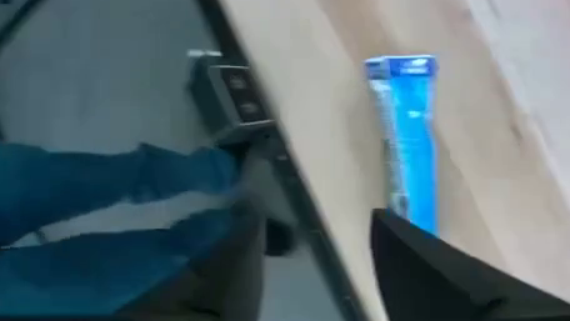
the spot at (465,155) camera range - 24.1 centimeters
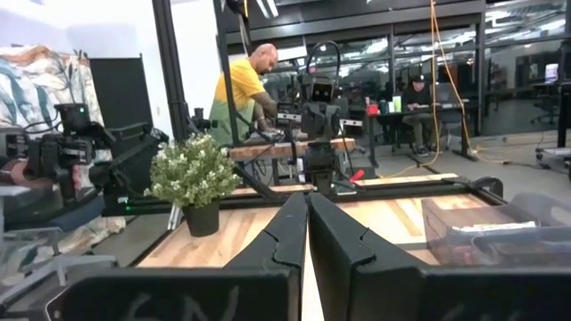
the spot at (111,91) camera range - 301.4 centimeters
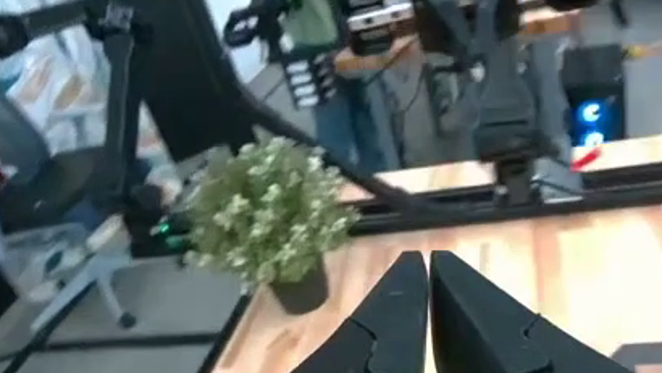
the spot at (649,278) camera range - 53.0 centimeters
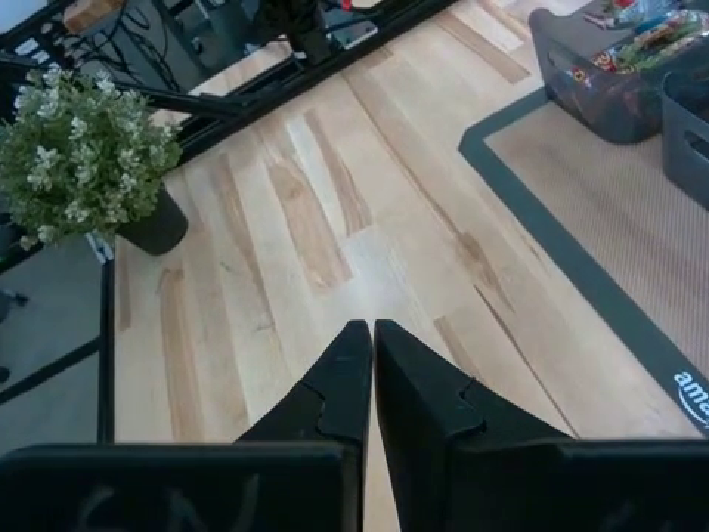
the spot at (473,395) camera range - 7.2 centimeters
